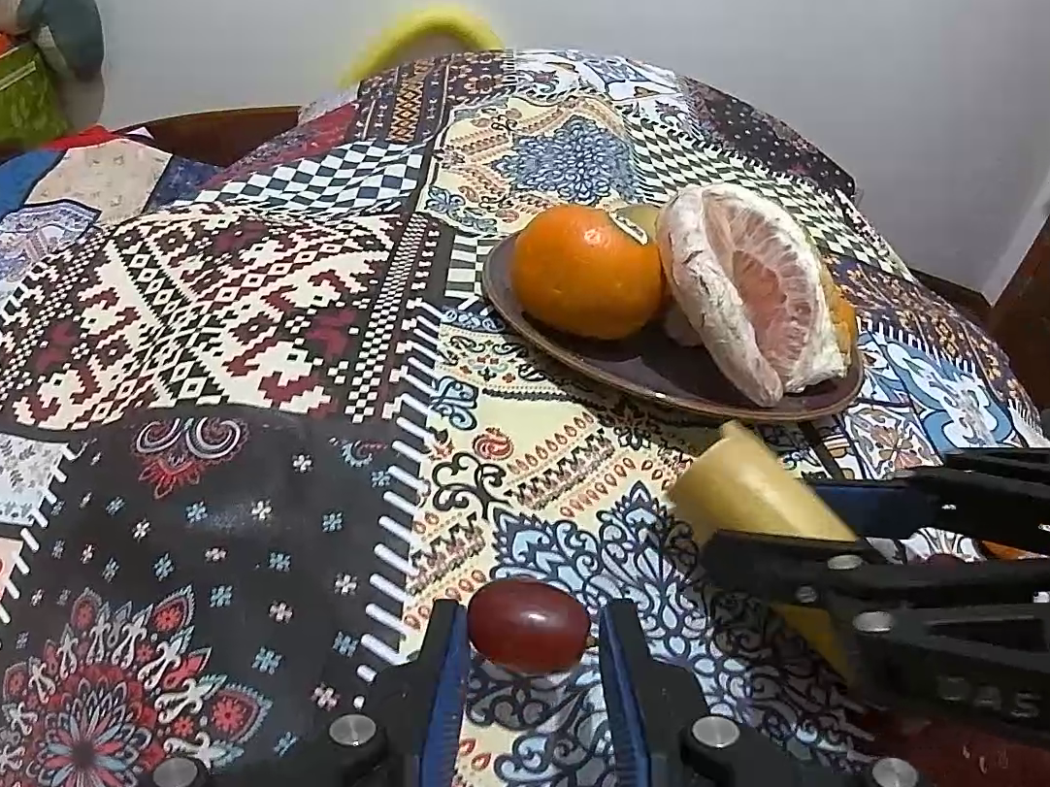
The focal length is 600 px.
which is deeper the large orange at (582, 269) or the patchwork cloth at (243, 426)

the large orange

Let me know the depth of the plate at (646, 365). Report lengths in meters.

0.256 meters

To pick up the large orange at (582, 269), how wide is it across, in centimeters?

6.2 centimeters

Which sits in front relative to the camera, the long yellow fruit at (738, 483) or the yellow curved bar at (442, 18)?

the long yellow fruit

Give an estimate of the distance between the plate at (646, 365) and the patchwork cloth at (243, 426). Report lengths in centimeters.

16.6 centimeters

